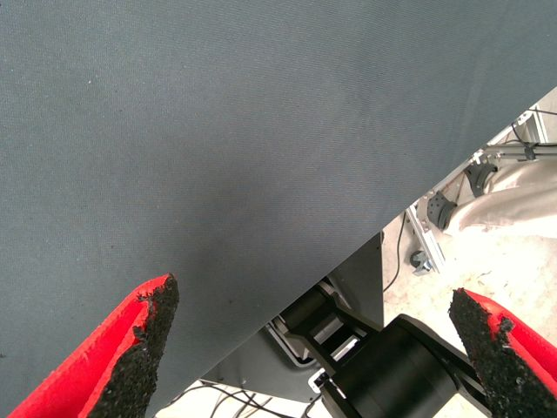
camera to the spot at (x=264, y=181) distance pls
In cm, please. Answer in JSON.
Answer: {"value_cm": 18.9}
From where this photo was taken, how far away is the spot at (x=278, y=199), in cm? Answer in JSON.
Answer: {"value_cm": 19.3}
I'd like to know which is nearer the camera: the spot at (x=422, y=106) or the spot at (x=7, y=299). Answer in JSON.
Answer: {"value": "spot at (x=7, y=299)"}
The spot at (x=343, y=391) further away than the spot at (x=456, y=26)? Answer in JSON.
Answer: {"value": true}
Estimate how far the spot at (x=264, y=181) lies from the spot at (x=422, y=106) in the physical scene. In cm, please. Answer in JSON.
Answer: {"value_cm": 11.7}
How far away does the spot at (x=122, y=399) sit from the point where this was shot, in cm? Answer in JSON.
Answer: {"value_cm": 6.7}
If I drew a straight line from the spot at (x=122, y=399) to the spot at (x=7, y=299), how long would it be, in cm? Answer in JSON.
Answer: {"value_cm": 12.9}
